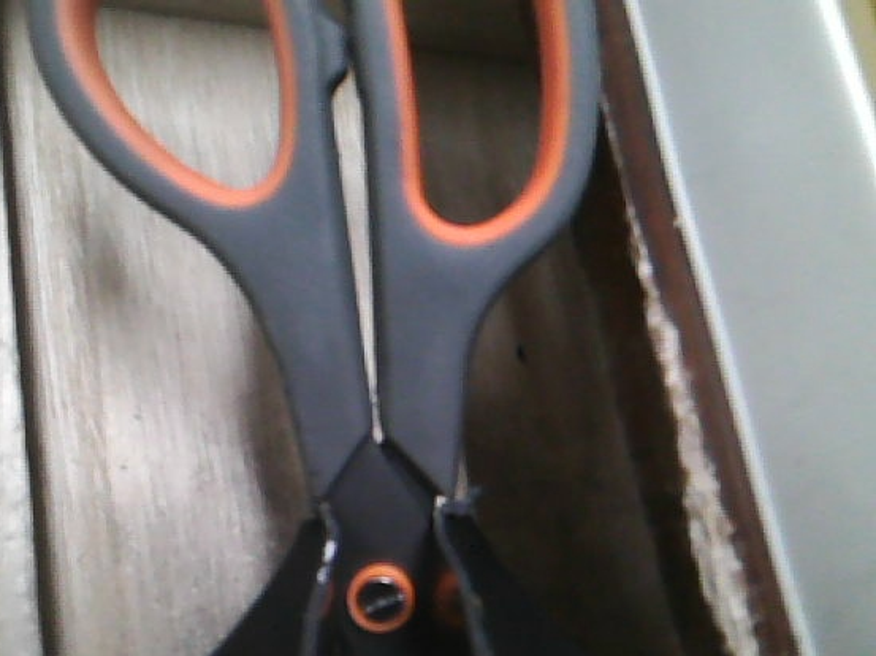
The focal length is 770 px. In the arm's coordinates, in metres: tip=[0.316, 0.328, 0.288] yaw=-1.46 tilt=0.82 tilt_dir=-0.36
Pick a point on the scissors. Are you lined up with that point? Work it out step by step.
Scissors: pixel (388, 610)
Spot straight below the gripper: (271, 597)
Error right in the image ≈ -0.007 m, ignoring height (the point only appears right of the landing spot because of the viewpoint)
Error up in the image ≈ -0.005 m
Image right, in the arm's axes = (cos(yaw), sin(yaw)) = (cos(-1.46), sin(-1.46)) = (0.111, -0.994)
Image up, in the arm's axes = (-sin(yaw), cos(yaw)) = (0.994, 0.111)
Move = error right × image right + error up × image up = -0.007 × (0.111, -0.994) + (-0.005) × (0.994, 0.111) = (-0.006, 0.006) m
Goal = tip + move = (0.316, 0.328) + (-0.006, 0.006) = (0.310, 0.334) m
Distance to move = √((-0.006)² + 0.006²) = 0.008 m
Lined up (within 0.02 m)? 0.008 < 0.02, so yes
